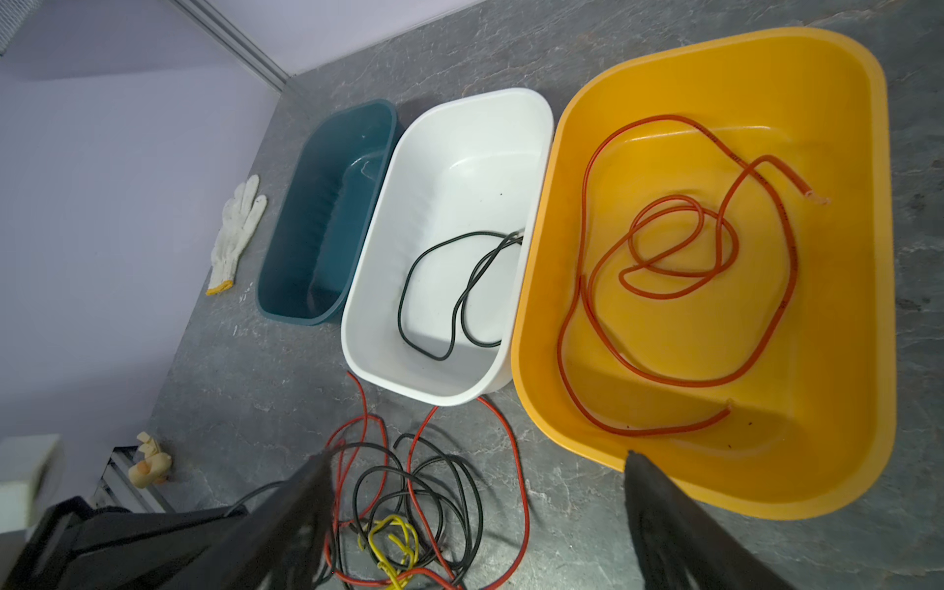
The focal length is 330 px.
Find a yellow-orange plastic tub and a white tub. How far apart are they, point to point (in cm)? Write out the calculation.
Yellow-orange plastic tub: pixel (784, 91), depth ≈ 20.6 cm
White tub: pixel (463, 181), depth ≈ 35.7 cm
Difference in the image plane ≈ 20.7 cm
Depth difference = 35.7 − 20.6 = 15.1 cm
Total distance = √(difference in the image plane² + depth difference²) = √(20.7² + 15.1²) = 25.6 cm
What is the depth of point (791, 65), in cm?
19.5
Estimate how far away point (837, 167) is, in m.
0.181
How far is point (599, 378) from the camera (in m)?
0.237
